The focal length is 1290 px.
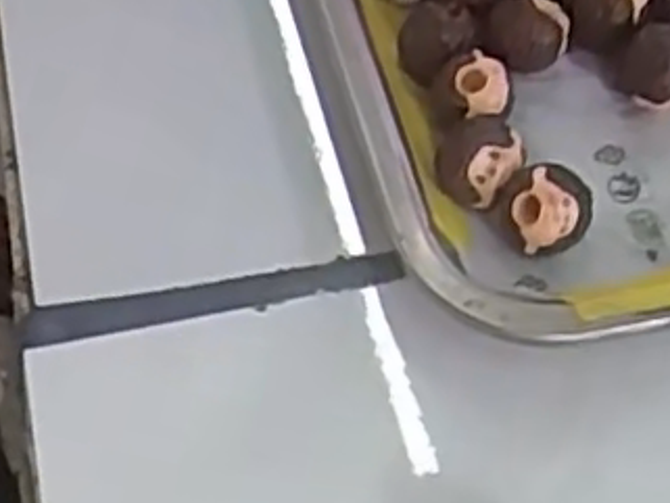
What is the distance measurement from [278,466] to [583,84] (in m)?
0.16

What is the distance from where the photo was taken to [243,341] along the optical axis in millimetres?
365

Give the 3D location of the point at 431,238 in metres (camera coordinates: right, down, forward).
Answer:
(0.027, -0.004, 0.360)

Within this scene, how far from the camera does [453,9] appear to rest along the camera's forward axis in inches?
15.91

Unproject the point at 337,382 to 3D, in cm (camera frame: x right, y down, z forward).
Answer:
(0.0, 3.6, 35.7)

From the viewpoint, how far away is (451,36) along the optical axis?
405 mm

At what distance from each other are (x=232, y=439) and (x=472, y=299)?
0.07 metres

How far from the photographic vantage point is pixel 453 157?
14.86 inches

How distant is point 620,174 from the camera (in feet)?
1.30

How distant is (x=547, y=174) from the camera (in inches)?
14.43

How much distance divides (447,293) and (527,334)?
0.02 meters

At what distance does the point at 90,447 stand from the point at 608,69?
0.20 metres

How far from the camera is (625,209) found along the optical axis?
0.39m

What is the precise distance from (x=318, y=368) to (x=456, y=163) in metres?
0.07

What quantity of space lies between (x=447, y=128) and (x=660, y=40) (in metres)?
0.07

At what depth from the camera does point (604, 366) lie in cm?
34.6

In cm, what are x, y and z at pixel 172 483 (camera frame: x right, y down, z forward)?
(-4.4, 6.2, 34.5)

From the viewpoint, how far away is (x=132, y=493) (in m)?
0.34
